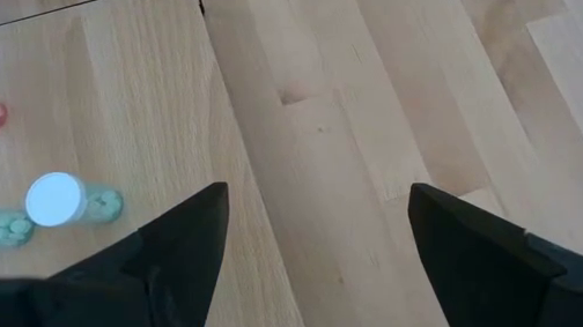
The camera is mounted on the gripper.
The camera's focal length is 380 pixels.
Which direction, left or right, do you sweep the white cap seen at (54, 197) to get it farther from the gripper, as the camera sees it?
left
Suppose you trimmed away the left half of the picture. Would most of the white cap seen at (54, 197) remain?
no
